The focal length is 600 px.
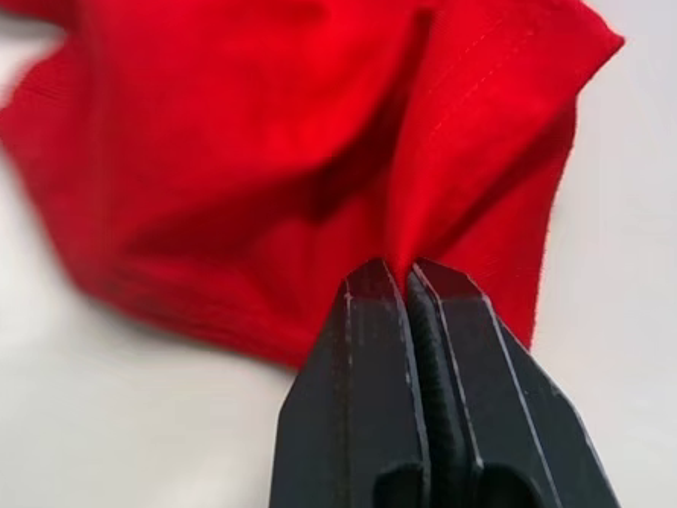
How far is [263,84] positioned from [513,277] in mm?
62

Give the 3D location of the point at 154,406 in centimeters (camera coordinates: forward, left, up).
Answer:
(10.4, 3.2, -2.6)

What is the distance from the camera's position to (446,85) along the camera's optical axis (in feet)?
0.353

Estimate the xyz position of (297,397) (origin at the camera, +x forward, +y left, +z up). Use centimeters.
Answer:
(6.5, 0.4, -1.5)

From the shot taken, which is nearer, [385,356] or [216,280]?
[385,356]

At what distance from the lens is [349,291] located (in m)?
0.078

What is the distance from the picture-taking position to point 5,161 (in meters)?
0.122

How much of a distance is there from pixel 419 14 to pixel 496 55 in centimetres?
2.8

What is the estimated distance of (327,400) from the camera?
6.4 cm

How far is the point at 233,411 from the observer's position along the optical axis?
0.104 metres

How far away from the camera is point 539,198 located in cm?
10.7

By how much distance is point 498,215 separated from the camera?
0.103 metres

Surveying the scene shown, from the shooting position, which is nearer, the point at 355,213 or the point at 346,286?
the point at 346,286

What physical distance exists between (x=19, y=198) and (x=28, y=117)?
1.8 centimetres

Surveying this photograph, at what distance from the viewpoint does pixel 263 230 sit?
0.366ft

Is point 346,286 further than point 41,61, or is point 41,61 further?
point 41,61

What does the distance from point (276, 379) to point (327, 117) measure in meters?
0.051

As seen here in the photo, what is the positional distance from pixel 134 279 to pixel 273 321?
27 millimetres

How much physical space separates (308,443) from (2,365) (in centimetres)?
7.4

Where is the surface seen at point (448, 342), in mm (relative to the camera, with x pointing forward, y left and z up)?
(69, -12, -10)

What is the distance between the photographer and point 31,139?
121 mm
